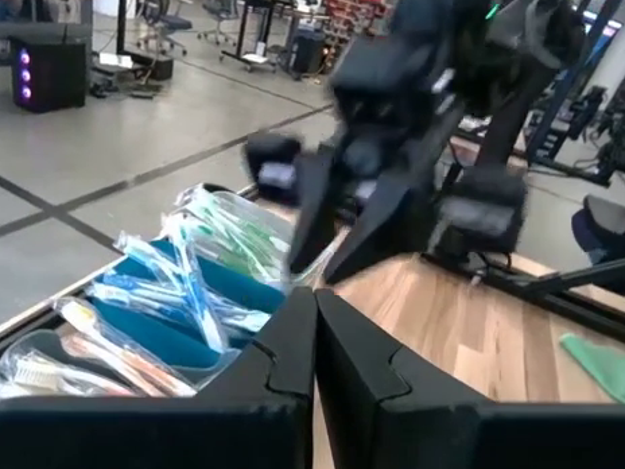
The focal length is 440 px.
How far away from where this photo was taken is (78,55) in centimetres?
323.8

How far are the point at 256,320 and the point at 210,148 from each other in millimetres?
3047

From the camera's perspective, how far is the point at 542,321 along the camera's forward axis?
74.3 centimetres

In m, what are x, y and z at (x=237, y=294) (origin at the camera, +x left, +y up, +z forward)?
(0.089, -0.070, 0.507)

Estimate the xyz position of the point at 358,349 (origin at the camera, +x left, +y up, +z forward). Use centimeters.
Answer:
(-0.8, -1.9, 7.3)

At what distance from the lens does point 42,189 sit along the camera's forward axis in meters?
2.235

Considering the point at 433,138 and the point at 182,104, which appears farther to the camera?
the point at 182,104

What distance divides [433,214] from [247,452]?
257mm

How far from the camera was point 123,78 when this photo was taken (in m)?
4.156

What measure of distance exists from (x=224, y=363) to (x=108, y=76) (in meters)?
4.305

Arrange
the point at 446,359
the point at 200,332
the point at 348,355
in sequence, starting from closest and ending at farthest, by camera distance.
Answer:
1. the point at 348,355
2. the point at 200,332
3. the point at 446,359

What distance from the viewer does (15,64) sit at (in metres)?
2.970

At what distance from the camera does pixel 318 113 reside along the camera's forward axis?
190.69 inches

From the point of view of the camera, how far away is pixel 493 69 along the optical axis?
0.329 metres

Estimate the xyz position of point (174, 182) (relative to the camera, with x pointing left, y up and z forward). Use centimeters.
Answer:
(87.9, 32.9, 270.1)

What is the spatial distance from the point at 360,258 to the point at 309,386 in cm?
19.8

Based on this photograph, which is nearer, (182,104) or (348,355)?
(348,355)

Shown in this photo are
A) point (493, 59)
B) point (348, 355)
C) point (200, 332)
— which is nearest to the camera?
point (348, 355)

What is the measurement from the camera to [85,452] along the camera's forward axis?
0.033 m

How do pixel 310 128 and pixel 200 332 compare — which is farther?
pixel 310 128

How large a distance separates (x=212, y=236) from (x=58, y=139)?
9.270ft

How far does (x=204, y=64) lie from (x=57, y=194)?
153.94 inches

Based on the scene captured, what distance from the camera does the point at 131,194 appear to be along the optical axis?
2.431m
